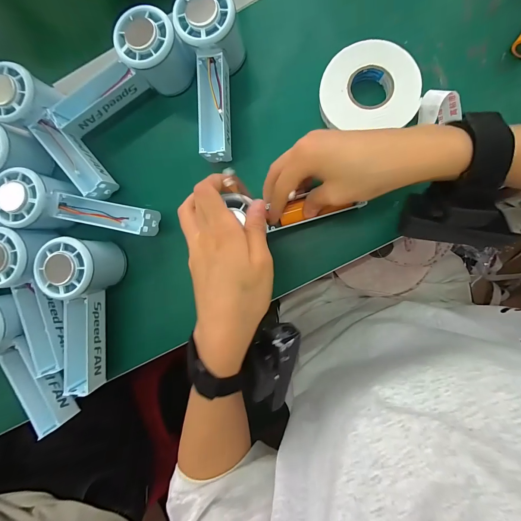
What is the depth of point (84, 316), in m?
0.254
